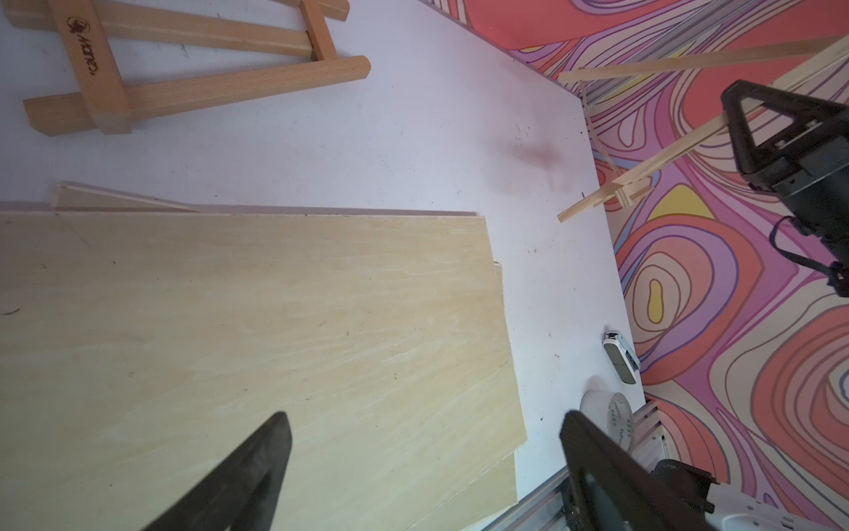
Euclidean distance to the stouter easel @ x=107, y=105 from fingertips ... 10.9 inches.
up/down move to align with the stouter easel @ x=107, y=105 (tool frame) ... Up: 3.4 inches.
